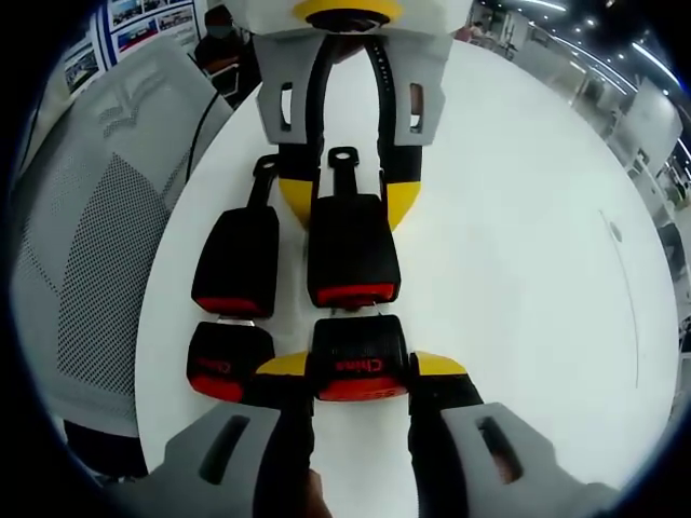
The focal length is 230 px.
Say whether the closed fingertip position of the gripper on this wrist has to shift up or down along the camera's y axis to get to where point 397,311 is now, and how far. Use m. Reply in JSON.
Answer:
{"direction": "up", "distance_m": 0.028}

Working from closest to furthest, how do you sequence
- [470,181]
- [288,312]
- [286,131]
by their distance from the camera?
[286,131] < [288,312] < [470,181]

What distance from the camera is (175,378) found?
114mm

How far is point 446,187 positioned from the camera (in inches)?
7.98

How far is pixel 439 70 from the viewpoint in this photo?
0.08 metres

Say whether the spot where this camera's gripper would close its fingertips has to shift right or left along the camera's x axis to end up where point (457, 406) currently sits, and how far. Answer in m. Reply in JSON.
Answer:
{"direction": "right", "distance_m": 0.033}

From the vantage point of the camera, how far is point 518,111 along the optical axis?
0.31 meters

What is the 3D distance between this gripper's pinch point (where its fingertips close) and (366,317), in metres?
0.03

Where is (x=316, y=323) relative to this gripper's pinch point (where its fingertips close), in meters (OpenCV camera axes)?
(-0.024, -0.025, 0.001)

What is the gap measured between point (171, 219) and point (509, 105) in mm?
612

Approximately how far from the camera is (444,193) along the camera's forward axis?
199 millimetres

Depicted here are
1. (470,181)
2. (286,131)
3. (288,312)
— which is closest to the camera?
(286,131)

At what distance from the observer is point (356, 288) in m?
0.12

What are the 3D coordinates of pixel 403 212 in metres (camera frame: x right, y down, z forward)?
(0.033, -0.031, 0.144)

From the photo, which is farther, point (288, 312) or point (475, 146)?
point (475, 146)

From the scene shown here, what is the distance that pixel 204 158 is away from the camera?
0.731 ft

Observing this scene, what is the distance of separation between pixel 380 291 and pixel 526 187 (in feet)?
0.79

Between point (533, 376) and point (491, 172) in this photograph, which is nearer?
point (533, 376)

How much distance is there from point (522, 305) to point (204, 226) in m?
0.28

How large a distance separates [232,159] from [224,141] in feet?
0.18

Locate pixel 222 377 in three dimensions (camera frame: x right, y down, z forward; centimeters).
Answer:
(-6.9, 6.3, 9.7)

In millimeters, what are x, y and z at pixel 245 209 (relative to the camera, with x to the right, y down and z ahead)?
(-77, -36, 151)

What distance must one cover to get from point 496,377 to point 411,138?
16.4cm

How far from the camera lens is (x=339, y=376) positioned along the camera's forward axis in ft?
0.35

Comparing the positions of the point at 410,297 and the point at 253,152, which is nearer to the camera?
the point at 410,297

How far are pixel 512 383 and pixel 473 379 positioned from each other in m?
0.04

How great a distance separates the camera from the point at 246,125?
255mm
